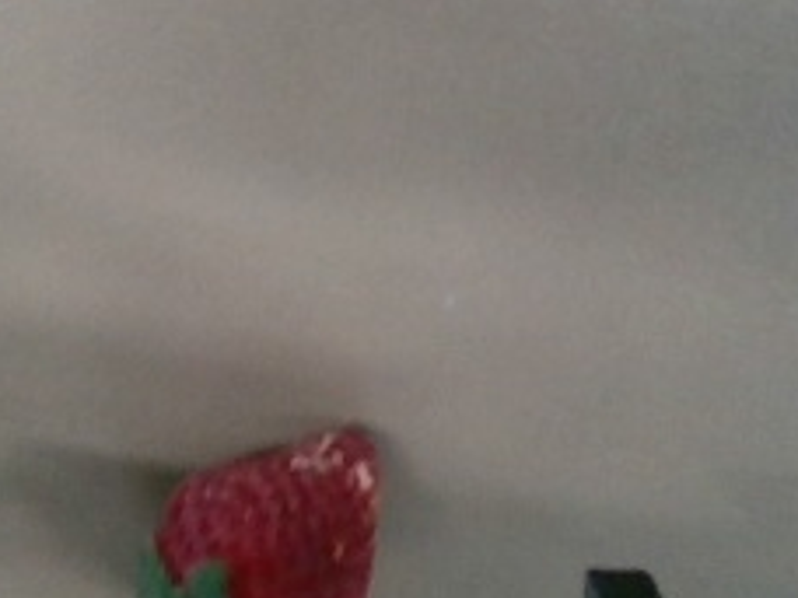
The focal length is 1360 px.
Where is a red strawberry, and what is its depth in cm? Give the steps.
Position in the image: (260, 564)
Edge pixels: (153, 555), (369, 570)
Size in pixels = √((369 - 153)² + (570 - 555)²) = 217 px
Actual size ≈ 2.9 cm
Depth = focal length · actual size / size in pixels = 1360 · 2.9 / 217 = 18.2 cm
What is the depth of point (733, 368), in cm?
19.2
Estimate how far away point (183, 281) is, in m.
0.189
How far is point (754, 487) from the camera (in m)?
0.197
